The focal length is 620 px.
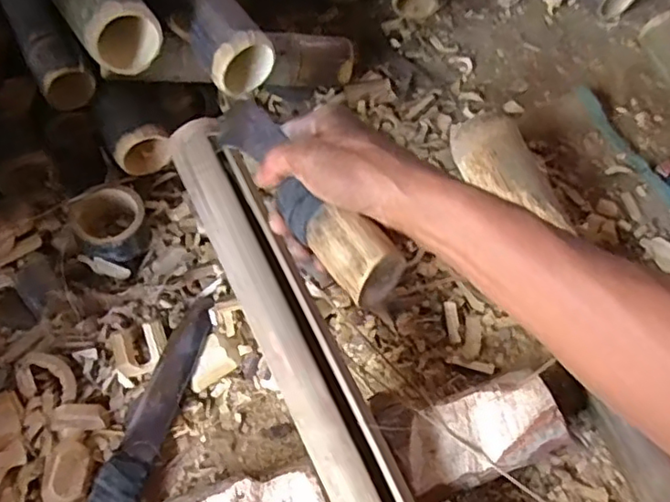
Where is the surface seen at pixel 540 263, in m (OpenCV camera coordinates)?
(0.107, 0.006, 0.329)

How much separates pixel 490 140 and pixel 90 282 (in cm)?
41.4

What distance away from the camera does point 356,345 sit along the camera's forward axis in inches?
22.90

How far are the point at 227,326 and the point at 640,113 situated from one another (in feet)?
1.67

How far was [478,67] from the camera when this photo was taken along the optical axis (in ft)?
2.41

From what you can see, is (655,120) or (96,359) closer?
(96,359)

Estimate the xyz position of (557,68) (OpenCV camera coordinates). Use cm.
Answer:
(25.7, -21.1, 73.3)

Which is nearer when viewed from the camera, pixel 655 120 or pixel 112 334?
pixel 112 334

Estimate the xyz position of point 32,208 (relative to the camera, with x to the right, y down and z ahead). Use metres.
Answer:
(-0.311, -0.044, 0.627)

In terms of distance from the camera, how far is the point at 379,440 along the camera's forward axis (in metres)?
0.46

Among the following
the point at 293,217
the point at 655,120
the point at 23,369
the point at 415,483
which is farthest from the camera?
the point at 655,120

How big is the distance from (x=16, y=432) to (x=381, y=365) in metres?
0.33

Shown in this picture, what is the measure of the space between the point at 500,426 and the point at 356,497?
0.13 m

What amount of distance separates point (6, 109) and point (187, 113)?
186 mm

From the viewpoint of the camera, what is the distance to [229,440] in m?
0.55

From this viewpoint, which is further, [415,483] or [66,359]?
[66,359]

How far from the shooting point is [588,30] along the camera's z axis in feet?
2.46

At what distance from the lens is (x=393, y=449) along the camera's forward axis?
1.588 feet

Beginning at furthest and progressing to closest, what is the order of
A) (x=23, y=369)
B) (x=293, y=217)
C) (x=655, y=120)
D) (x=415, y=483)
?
(x=655, y=120)
(x=23, y=369)
(x=415, y=483)
(x=293, y=217)

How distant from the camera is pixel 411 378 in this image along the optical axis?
0.57m

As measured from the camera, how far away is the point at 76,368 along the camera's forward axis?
55.9cm

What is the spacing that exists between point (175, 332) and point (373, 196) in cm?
28.6

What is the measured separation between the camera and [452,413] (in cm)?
50.5
